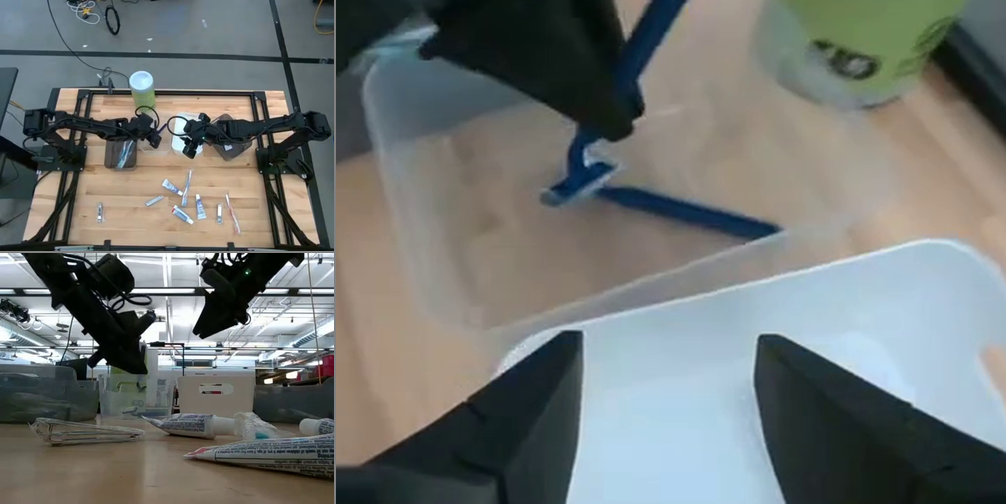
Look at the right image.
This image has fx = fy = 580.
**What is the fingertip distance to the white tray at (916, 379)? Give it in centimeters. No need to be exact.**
20 cm

